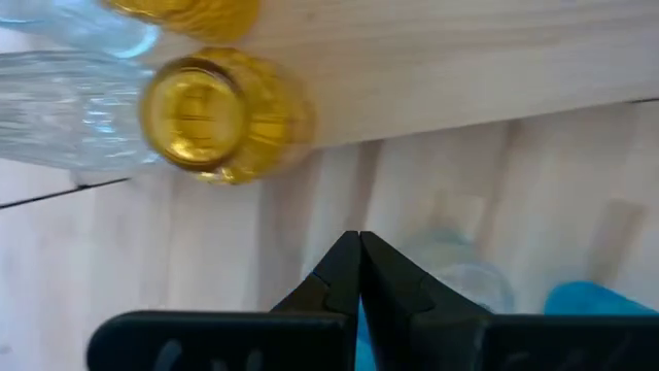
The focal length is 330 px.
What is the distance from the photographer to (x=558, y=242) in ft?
0.879

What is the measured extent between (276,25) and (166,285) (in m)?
0.227

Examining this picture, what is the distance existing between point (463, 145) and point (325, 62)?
0.410ft

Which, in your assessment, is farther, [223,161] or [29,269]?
[29,269]

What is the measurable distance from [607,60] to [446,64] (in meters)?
0.098

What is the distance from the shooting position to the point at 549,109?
209 millimetres

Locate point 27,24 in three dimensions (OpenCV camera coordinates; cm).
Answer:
(-13.3, -7.2, 14.4)

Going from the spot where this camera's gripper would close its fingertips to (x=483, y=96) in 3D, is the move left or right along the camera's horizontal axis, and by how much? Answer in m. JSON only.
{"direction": "right", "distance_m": 0.085}

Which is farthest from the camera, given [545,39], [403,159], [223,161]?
[403,159]

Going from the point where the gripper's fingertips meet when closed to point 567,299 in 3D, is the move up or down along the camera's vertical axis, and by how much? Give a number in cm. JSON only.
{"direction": "down", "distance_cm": 6.8}

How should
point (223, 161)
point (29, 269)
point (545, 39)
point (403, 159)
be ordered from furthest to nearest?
point (29, 269), point (403, 159), point (545, 39), point (223, 161)

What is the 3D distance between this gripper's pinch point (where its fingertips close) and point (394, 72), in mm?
137

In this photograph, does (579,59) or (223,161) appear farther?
(579,59)

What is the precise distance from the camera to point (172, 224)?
0.273 metres

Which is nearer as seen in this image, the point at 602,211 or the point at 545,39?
the point at 545,39

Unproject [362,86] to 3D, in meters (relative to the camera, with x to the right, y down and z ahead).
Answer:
(0.020, -0.064, 0.210)

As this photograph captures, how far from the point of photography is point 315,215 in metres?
0.269

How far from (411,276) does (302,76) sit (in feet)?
0.547

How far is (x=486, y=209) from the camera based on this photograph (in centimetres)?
26.5

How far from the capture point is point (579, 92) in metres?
0.206

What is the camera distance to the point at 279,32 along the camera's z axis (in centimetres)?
20.5

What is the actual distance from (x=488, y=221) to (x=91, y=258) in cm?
33.2

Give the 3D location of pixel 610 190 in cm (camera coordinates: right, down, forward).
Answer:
(21.9, 0.1, 25.9)

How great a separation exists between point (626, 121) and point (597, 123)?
2.1 cm

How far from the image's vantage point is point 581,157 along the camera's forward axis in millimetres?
256

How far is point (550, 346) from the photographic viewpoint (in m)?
0.036

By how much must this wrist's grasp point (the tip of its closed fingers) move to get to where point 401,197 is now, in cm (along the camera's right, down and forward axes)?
(4.5, -1.2, 15.5)
